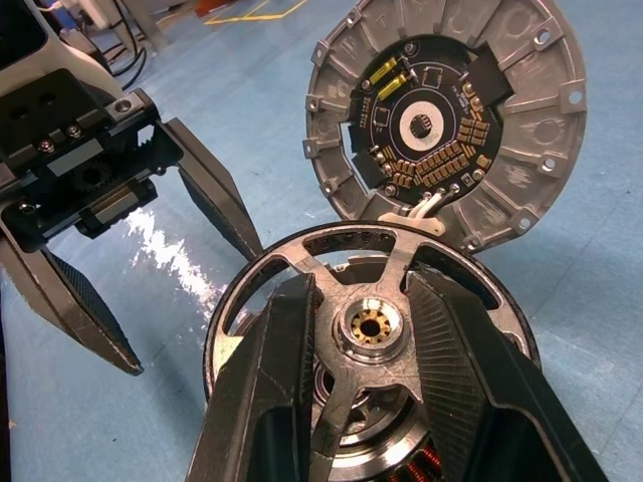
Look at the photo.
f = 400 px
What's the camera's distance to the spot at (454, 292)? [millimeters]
83
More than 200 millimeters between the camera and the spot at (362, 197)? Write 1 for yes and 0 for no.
0
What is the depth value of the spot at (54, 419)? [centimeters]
21
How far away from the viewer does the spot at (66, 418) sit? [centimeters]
21
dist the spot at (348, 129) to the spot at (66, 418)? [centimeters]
21
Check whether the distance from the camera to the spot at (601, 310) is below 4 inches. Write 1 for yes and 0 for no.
0
